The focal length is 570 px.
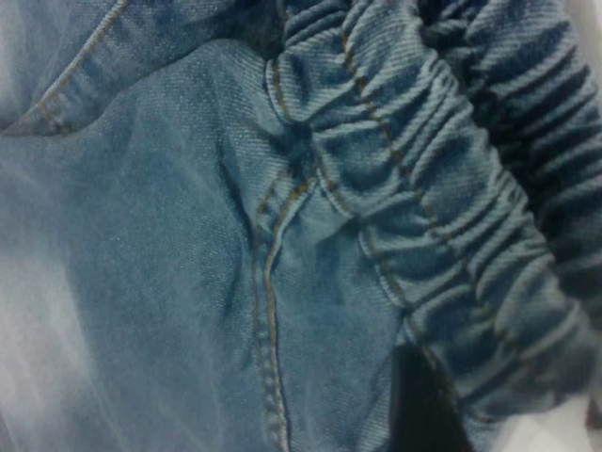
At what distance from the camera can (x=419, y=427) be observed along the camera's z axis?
0.09 meters

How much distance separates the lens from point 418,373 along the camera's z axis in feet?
0.36

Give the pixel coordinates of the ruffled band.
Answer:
[442, 189]

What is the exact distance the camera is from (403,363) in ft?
0.37
